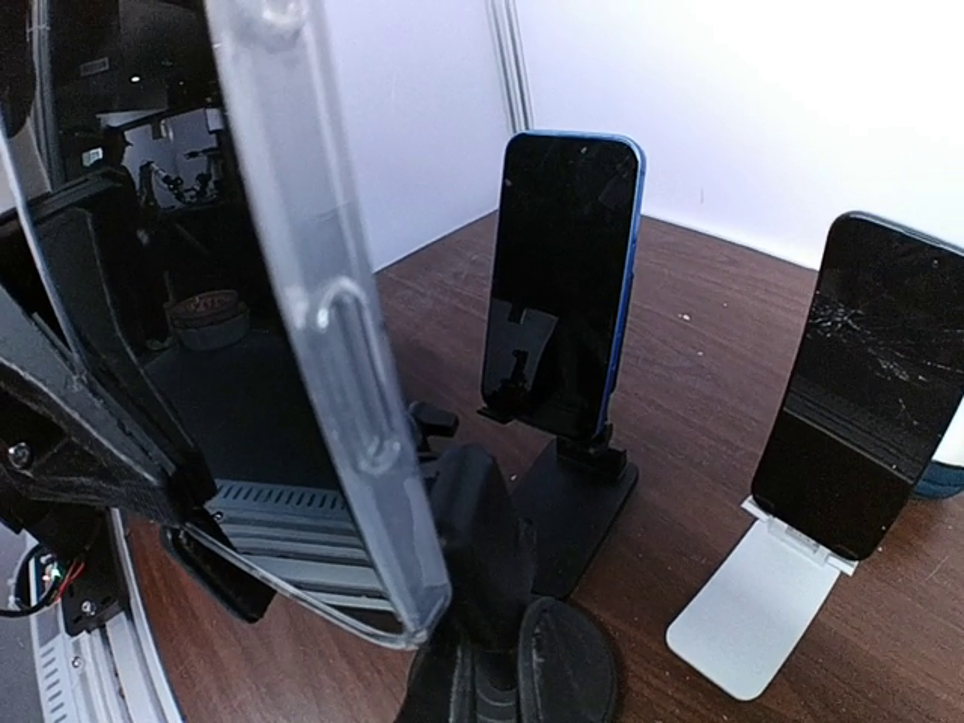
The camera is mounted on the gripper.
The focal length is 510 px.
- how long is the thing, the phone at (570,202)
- About 5.7 inches
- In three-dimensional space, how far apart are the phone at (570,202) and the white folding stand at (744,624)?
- About 9.5 inches
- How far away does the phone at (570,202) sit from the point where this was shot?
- About 8.8 inches
